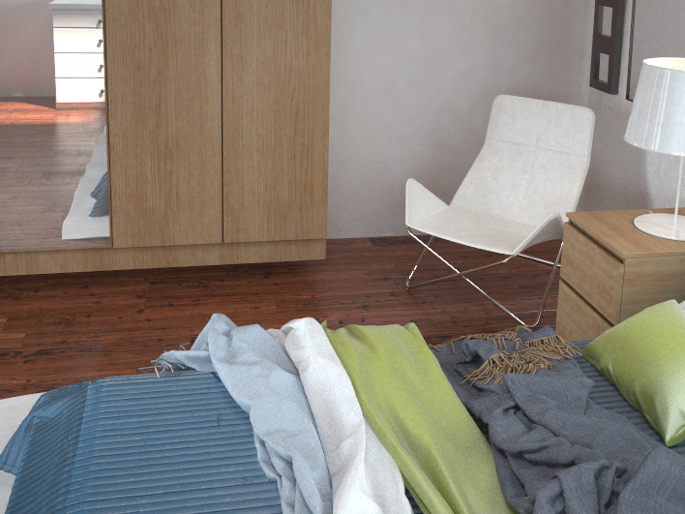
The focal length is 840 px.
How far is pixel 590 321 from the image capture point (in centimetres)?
300

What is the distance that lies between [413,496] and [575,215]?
1547 mm

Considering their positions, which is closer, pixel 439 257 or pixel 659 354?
pixel 659 354

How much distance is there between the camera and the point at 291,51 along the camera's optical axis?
10.9 feet

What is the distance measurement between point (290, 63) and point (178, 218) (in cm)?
78

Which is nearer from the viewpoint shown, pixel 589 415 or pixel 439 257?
pixel 589 415

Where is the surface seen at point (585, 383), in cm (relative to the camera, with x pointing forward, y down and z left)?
(218, 31, -61)

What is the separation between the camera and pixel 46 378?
9.83 feet

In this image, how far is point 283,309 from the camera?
3.53 meters

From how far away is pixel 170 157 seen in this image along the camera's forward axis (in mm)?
3404

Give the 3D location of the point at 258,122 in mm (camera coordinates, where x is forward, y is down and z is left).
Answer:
(3415, -546, 342)

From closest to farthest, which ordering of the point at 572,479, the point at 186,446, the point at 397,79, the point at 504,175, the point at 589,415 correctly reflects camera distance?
1. the point at 572,479
2. the point at 589,415
3. the point at 186,446
4. the point at 504,175
5. the point at 397,79

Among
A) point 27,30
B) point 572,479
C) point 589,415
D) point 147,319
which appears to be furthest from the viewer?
point 147,319

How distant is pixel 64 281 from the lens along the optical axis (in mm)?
3755

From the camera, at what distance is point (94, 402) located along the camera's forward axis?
2.30m

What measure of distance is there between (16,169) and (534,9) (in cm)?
250

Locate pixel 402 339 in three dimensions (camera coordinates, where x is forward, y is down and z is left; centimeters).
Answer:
(246, 23, -17)

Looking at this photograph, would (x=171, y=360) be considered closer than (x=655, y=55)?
Yes

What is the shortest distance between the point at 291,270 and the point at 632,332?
187 centimetres

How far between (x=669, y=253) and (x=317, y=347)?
4.07 ft

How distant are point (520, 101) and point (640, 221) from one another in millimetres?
977

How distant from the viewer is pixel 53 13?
3.13m

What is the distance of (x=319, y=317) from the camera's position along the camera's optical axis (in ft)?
11.4
